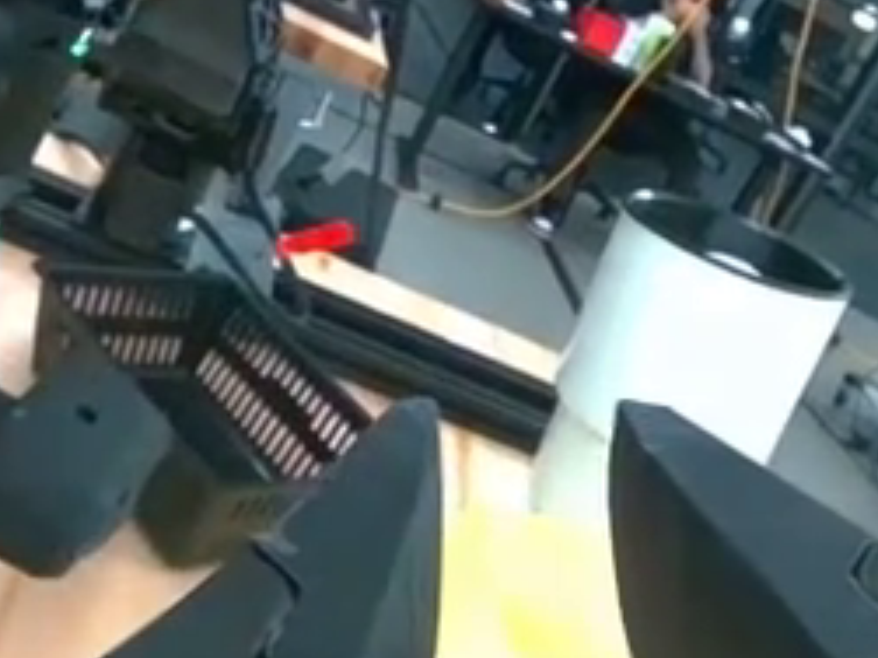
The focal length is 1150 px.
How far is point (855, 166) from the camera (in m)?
4.456
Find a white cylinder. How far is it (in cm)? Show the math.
Position in the image: (711, 302)
Edge pixels: (576, 336), (786, 424)
Apparent size = √((786 - 576)² + (424 - 336)²) = 228 px
Actual size ≈ 9.8 cm
Depth = focal length × actual size / apparent size = 1150 × 9.8 / 228 = 49.4 cm
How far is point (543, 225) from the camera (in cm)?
429.2
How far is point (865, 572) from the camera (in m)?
0.072
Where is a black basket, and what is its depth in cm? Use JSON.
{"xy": [260, 414], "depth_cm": 53.6}
